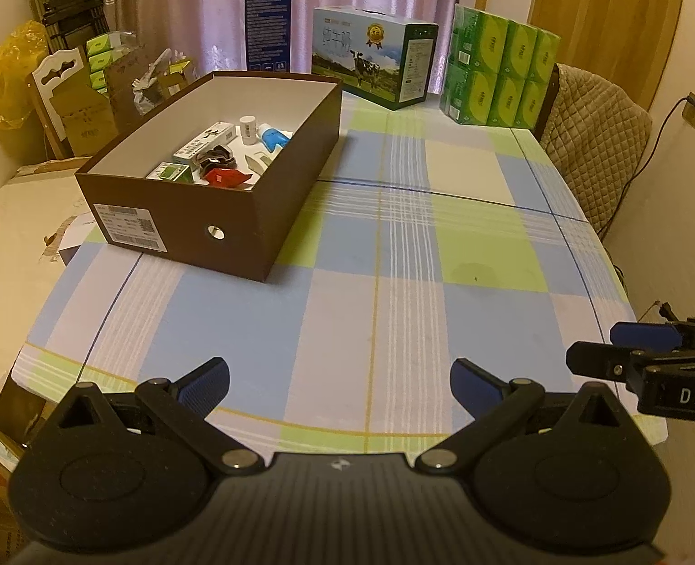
The 3D distance between the surface at (268, 174) and the surface at (519, 275) comes to 322 mm.
The distance between the lens and the surface at (519, 275) is 394 mm.
The z-distance from the camera to the surface at (75, 393) is 69 mm.
Along the camera's viewing axis, the surface at (263, 74) is 492 mm out.
Looking through the camera, the surface at (268, 174) is about 288 mm away.
The camera is separated from the surface at (205, 501) by 46 mm.
The estimated depth of the surface at (618, 247) from the camera is 868 mm.
